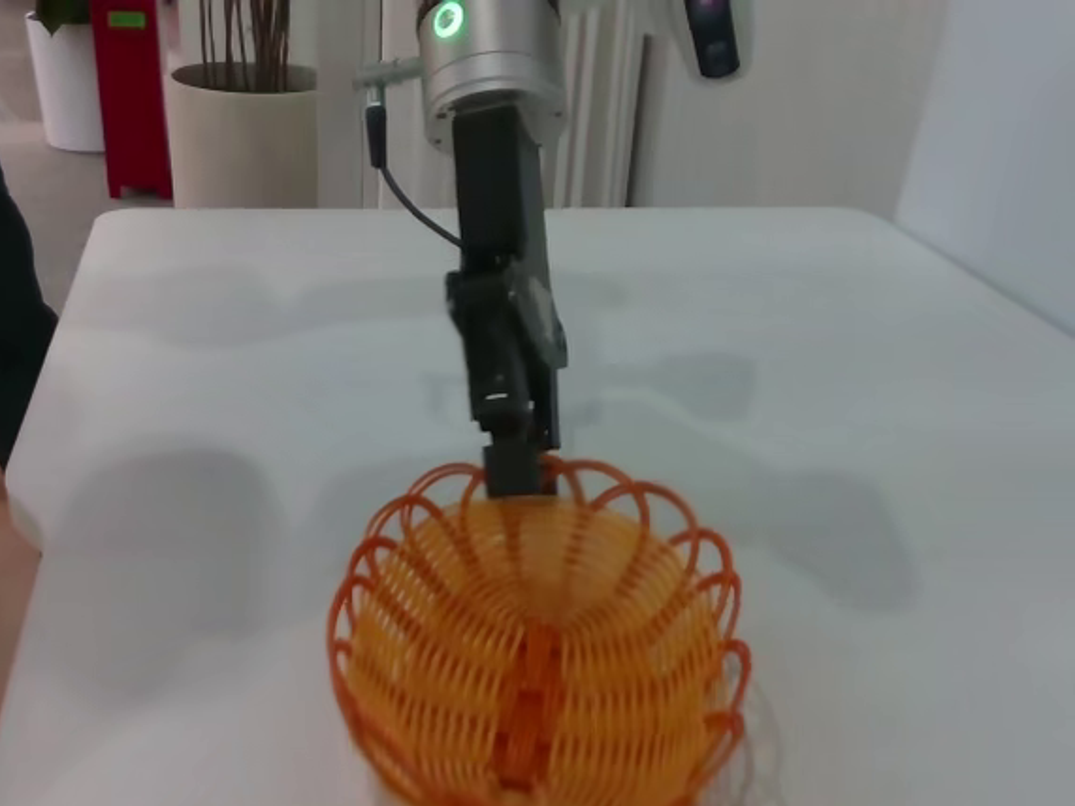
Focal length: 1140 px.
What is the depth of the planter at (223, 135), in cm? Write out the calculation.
True size ≈ 30.2 cm
Edges: (168, 135), (315, 135)
Apparent size = 315 − 168 = 147 px
Depth = focal length × true size ÷ apparent size = 1140 × 30.2 ÷ 147 = 234.2 cm
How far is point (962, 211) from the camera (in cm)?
82.7
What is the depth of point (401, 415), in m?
0.555
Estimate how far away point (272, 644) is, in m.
0.395
